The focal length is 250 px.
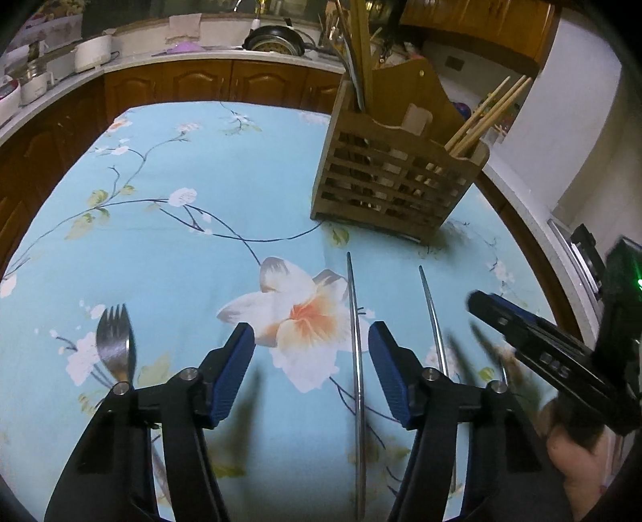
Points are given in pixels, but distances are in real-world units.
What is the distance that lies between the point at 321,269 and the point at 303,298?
0.109 feet

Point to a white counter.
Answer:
(148, 60)

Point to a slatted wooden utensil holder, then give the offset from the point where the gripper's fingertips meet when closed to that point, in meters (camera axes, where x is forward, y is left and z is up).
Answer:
[395, 176], offset (0.072, -0.077, 0.112)

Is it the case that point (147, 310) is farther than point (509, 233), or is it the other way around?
point (509, 233)

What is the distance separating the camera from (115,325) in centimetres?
13.2

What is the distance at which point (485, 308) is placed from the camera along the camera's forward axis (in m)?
0.146

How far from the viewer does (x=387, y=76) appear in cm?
17.7

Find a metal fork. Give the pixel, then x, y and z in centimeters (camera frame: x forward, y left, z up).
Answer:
(114, 345), at (12.4, 13.3, -5.5)

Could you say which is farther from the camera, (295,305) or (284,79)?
(284,79)

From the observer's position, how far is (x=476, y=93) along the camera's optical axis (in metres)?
0.896

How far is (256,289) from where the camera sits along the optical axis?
0.600 feet

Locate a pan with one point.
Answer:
[277, 38]

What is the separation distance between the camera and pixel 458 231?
0.307 meters

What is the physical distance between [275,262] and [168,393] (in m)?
0.146

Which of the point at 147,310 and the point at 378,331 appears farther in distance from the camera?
the point at 147,310

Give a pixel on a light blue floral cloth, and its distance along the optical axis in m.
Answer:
(200,240), 0.197 m

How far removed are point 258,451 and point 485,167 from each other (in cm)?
69.7

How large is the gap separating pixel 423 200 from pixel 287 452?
23.9 centimetres

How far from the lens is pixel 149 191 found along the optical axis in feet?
0.714

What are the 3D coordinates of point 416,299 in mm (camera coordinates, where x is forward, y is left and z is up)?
(213, -100, -33)

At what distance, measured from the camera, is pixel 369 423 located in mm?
139

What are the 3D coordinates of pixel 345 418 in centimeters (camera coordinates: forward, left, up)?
(13.9, -2.4, -10.1)
